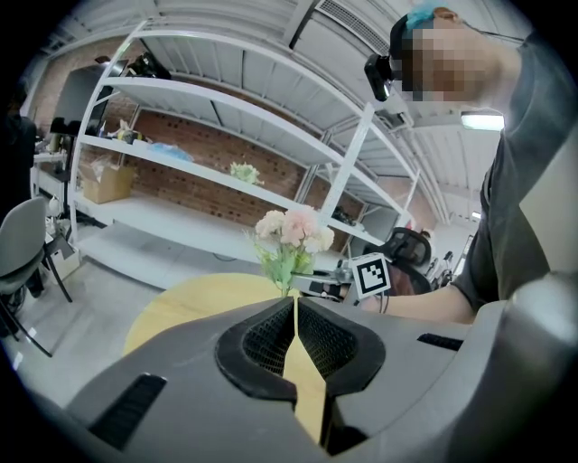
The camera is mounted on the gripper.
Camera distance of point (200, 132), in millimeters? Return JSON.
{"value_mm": 983}
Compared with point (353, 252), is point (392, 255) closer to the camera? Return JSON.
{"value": true}
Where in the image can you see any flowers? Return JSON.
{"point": [293, 231]}
